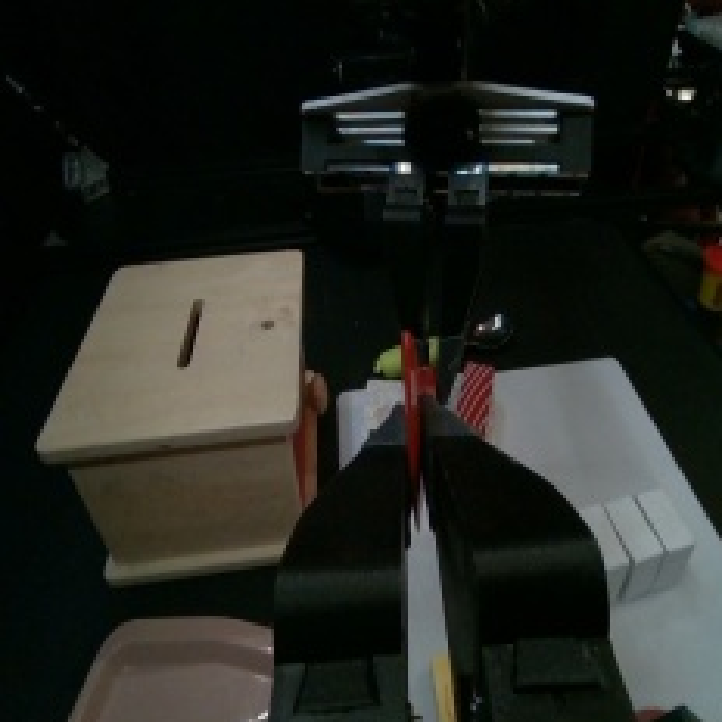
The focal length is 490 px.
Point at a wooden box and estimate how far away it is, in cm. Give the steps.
Pixel: (175, 415)
Edge pixels: (48, 418), (297, 418)
Span in pixels = 297 − 48 = 249 px
True span ≈ 14.3 cm
Depth = focal length × true span / span in pixels = 490 × 14.3 / 249 = 28.1 cm
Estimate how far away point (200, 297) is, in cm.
34.7
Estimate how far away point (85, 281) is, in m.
0.548
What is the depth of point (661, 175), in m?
0.754
